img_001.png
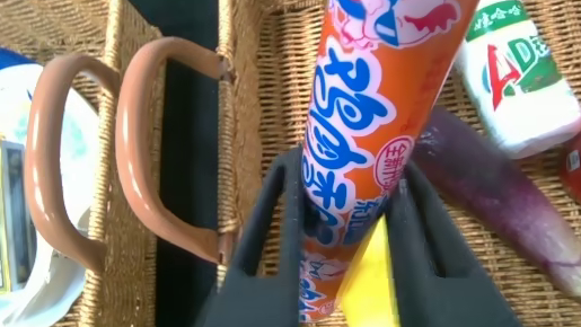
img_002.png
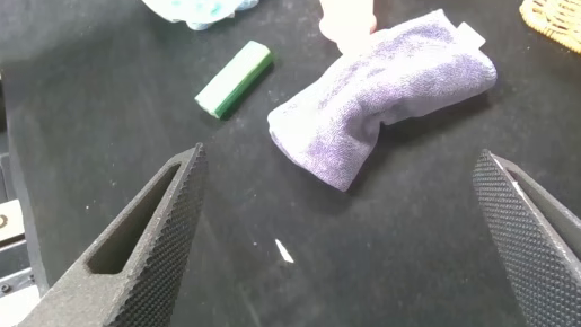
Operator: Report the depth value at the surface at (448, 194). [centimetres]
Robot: 25.5 cm
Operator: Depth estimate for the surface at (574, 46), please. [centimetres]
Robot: 27.4 cm
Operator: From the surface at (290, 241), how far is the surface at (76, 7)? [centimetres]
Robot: 47.3 cm
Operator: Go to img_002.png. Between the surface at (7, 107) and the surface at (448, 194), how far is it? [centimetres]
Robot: 50.9 cm
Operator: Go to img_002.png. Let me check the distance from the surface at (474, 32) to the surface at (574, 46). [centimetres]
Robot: 7.6 cm
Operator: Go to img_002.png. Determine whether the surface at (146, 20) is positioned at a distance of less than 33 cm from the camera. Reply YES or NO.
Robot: NO
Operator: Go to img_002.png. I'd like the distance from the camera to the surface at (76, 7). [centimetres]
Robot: 52.7 cm
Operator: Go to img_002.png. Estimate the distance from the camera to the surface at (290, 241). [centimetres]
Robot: 27.6 cm
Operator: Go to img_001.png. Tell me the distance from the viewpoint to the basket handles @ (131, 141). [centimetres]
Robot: 16.0 cm
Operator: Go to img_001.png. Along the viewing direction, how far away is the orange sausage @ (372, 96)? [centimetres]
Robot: 7.7 cm
